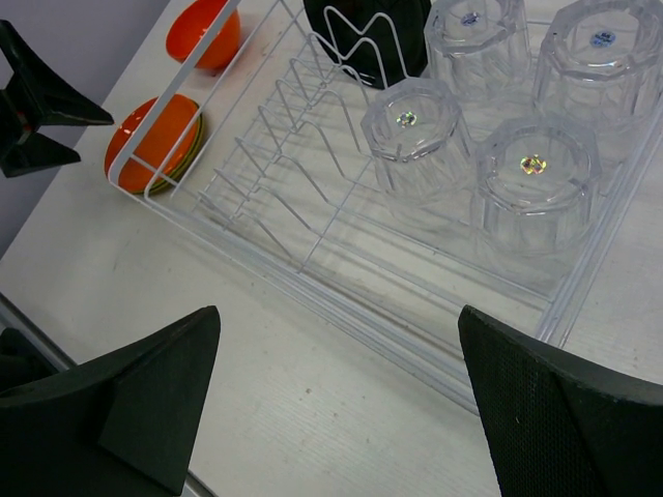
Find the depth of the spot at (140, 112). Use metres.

approximately 0.56 metres

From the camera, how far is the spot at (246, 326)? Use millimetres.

approximately 397 millimetres

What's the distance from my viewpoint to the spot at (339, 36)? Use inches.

approximately 16 inches

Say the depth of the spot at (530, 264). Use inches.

approximately 12 inches

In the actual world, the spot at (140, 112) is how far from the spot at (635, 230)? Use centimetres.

approximately 59 centimetres

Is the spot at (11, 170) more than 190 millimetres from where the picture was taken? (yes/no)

yes

